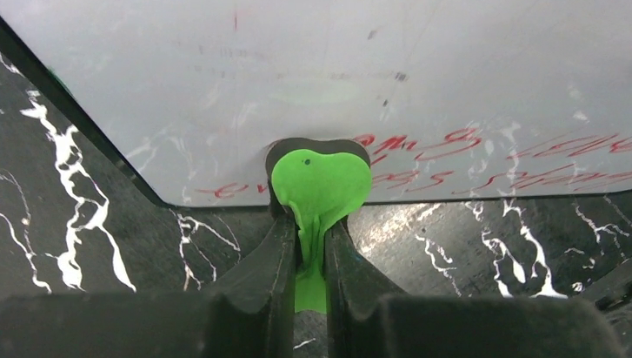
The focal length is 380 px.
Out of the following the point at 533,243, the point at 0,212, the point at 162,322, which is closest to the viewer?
the point at 162,322

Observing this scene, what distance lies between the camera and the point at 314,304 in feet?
0.452

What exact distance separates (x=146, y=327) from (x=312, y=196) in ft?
0.281

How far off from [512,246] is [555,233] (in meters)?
0.031

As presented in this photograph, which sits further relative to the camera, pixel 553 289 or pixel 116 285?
pixel 553 289

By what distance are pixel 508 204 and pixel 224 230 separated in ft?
0.596

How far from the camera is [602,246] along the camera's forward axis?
0.815 ft

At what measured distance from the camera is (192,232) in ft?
0.739

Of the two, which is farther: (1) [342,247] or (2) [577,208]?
(2) [577,208]

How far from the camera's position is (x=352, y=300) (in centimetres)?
7.0

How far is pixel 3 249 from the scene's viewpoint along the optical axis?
0.215 metres

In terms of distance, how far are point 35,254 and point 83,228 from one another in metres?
0.031

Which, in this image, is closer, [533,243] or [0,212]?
[0,212]

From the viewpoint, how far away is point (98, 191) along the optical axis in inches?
8.69

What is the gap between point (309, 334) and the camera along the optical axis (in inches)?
9.06

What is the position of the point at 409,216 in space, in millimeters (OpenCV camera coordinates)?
(59, 24, 238)

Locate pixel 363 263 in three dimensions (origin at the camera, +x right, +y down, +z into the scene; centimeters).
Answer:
(1.2, 2.1, 9.5)

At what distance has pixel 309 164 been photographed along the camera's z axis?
10.9 centimetres

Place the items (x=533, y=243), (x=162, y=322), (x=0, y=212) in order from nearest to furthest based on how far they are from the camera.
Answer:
(x=162, y=322), (x=0, y=212), (x=533, y=243)

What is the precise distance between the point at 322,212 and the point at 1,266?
0.211 meters

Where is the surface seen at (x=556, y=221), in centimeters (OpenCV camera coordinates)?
(15.9, 2.8, 24.6)

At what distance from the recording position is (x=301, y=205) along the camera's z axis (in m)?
0.118

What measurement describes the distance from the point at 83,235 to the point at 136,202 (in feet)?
0.118
